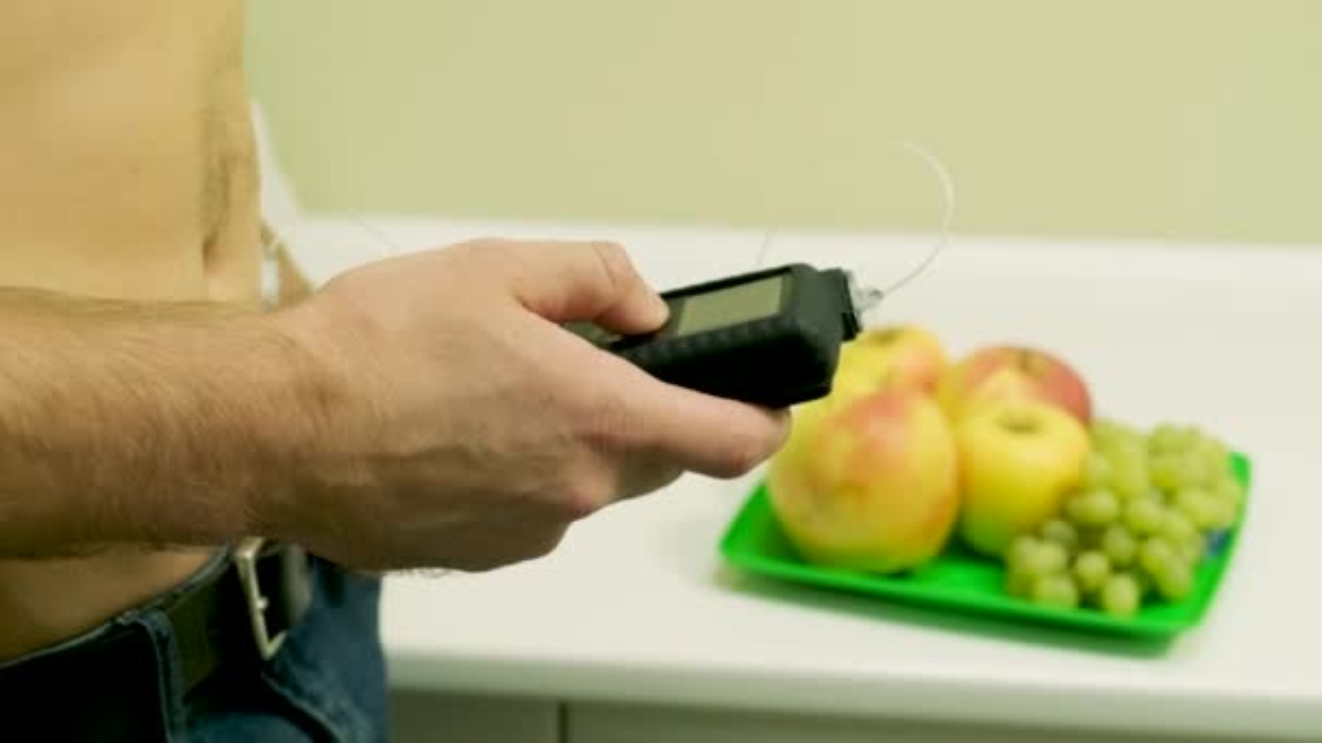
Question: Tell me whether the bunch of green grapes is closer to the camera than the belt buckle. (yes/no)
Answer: No

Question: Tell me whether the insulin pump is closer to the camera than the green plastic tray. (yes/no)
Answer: Yes

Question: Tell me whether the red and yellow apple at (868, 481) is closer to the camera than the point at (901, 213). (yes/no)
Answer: Yes

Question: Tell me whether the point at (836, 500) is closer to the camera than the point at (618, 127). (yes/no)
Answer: Yes

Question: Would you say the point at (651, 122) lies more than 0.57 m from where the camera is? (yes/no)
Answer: Yes

